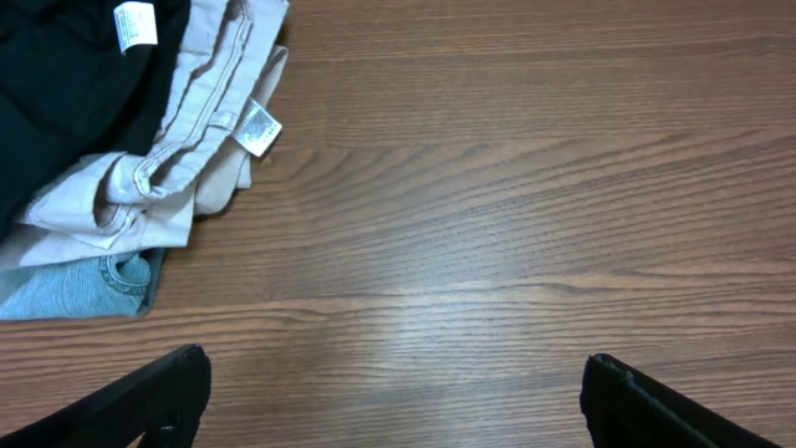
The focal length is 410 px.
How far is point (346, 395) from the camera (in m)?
0.289
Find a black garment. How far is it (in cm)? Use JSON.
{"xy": [83, 92], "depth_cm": 24.0}
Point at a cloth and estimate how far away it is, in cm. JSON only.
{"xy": [92, 286], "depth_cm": 25.9}
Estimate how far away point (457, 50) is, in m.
0.377
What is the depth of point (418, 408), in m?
0.290
